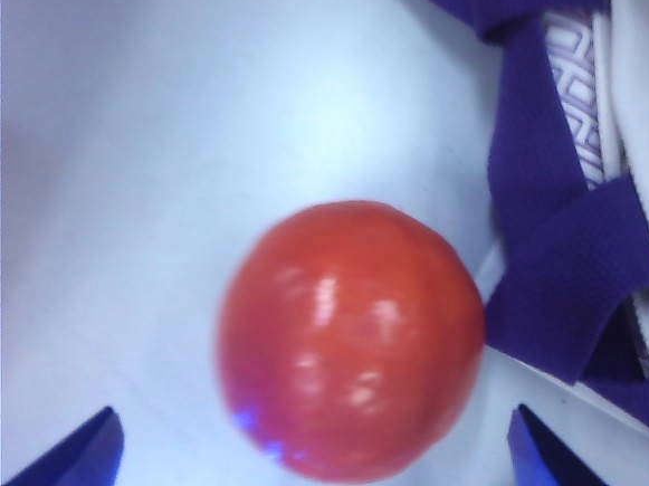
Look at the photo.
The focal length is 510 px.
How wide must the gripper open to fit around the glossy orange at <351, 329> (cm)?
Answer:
About 7 cm across.
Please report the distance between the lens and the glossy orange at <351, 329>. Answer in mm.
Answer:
Looks like 121 mm.
